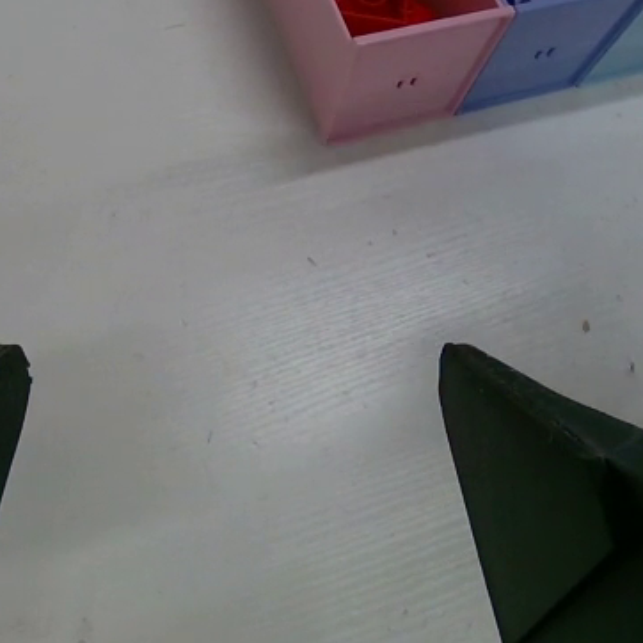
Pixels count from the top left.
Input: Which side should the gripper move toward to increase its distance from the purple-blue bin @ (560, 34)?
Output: left
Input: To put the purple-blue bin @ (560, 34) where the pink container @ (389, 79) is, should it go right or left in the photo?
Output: left
